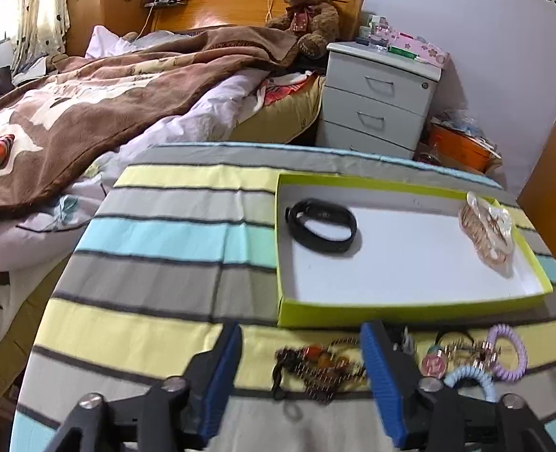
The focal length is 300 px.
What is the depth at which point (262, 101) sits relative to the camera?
0.852 meters

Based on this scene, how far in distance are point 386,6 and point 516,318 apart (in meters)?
1.440

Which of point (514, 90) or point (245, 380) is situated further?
point (514, 90)

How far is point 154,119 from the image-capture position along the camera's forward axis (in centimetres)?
58.0

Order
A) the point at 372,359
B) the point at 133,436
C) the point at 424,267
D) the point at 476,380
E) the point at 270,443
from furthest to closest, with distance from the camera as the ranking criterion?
the point at 424,267, the point at 476,380, the point at 270,443, the point at 372,359, the point at 133,436

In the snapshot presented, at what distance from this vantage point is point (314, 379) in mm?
167

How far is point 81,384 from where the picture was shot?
150 millimetres

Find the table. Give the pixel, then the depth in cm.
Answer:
[152,276], 22.6 cm

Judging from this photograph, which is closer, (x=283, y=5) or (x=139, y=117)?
(x=139, y=117)

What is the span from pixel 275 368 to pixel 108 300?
0.471 feet

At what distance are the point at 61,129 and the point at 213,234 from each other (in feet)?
1.853

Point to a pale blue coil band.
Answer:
[470,382]

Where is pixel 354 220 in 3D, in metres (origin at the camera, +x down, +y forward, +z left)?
(-0.006, 0.270, -0.072)

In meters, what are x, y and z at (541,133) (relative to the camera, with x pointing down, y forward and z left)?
(-0.489, 0.942, -1.248)

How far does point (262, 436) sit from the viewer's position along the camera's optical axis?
14.3 cm

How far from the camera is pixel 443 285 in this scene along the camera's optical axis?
234 mm

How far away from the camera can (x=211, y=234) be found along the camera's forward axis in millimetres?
265

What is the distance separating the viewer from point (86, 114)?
562 mm

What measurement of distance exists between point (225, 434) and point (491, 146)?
1.485 metres
